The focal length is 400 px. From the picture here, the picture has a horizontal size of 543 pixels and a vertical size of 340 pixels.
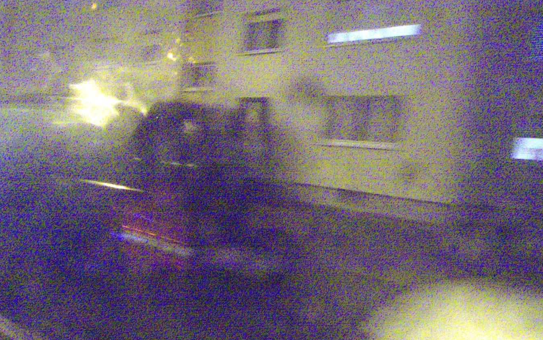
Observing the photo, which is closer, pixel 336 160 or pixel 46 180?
pixel 46 180

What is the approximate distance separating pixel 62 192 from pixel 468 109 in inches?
378

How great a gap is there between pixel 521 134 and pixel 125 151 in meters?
11.2

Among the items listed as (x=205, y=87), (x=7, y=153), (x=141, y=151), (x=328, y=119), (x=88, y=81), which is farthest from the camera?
(x=88, y=81)

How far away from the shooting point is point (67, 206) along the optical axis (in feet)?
8.87

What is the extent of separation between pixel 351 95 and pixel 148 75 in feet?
31.9

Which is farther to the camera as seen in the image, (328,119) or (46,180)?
(328,119)

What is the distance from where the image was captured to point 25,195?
118 inches

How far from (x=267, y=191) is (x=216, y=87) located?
12014mm

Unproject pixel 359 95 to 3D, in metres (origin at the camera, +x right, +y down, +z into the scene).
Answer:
(2.48, -2.01, 11.16)

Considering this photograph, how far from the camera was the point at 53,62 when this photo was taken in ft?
77.1

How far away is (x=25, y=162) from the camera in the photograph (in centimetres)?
322

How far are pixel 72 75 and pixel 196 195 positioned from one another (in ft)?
71.5

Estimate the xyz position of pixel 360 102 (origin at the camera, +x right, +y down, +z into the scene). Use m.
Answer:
(2.66, -1.90, 11.74)

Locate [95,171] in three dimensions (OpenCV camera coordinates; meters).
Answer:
(-1.18, 0.01, 2.80)

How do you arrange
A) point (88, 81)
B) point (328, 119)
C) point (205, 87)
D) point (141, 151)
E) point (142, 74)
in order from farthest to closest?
point (88, 81) → point (142, 74) → point (205, 87) → point (328, 119) → point (141, 151)

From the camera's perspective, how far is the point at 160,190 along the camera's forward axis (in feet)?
8.07

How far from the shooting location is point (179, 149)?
8.14ft

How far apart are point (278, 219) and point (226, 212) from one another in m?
0.73

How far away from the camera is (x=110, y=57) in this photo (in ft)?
64.5

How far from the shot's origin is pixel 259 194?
3142 mm

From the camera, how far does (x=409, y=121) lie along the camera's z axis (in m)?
9.98

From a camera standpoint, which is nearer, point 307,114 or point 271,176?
point 271,176
